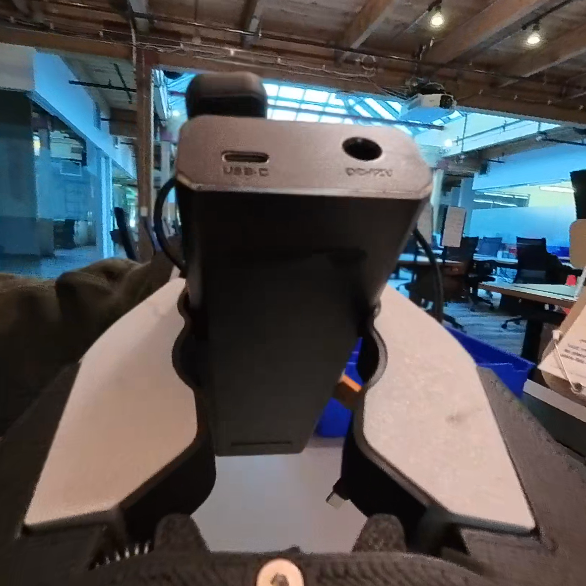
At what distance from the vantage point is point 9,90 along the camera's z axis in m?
4.67

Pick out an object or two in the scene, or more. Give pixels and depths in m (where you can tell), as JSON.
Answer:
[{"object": "loose plug", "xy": [334, 498]}, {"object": "blue bin", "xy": [494, 361]}, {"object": "grey table", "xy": [252, 501], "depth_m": 0.367}]

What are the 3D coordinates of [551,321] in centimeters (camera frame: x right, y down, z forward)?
(134.9, 16.4, 215.5)

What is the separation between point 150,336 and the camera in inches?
3.82

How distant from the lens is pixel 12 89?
15.272ft

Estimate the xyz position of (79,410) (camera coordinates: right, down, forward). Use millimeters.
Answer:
(-43, 24, 76)

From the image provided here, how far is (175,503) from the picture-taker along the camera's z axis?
6.8 centimetres

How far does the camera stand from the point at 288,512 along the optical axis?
358 millimetres

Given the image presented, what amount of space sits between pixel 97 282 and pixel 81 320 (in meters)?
0.03

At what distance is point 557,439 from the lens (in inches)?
21.17

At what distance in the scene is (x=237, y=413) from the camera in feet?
0.46

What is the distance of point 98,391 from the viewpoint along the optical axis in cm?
8.1
